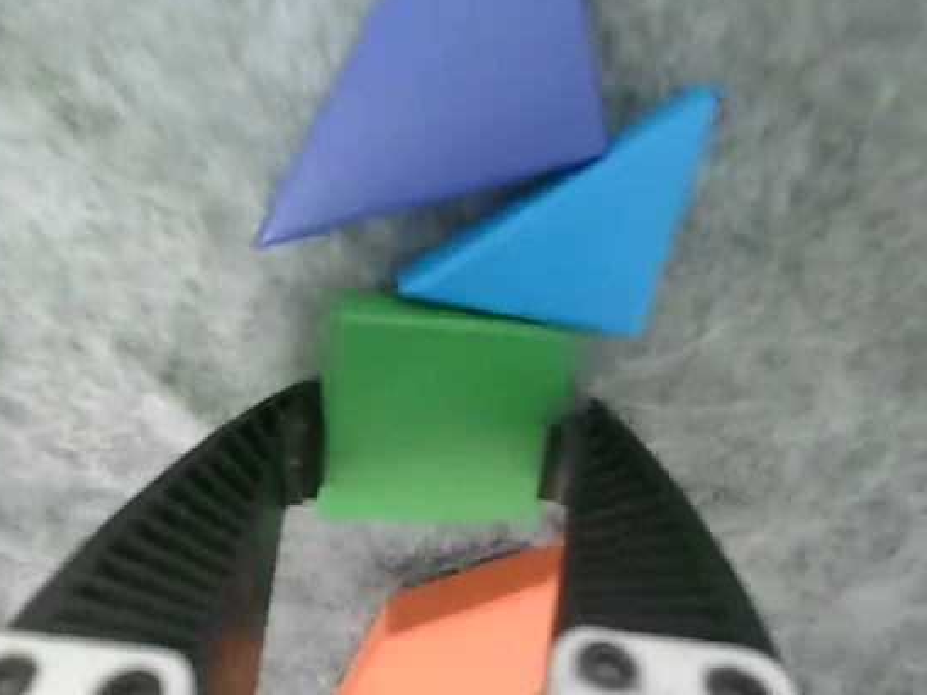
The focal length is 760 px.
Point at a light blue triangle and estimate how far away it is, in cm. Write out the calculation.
Location: (580, 229)
Opposite edges: (551, 182), (642, 325)
Apparent size = √((642 − 551)² + (325 − 182)²) = 169 px
Real size ≈ 2.5 cm
Depth = focal length × real size ÷ apparent size = 760 × 2.5 ÷ 169 = 11.2 cm
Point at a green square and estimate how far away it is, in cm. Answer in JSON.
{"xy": [436, 373], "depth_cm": 11.0}
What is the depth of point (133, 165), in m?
0.108
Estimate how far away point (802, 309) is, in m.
0.116
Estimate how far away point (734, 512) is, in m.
0.129
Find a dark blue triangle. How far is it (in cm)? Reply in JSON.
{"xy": [461, 70], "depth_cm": 9.5}
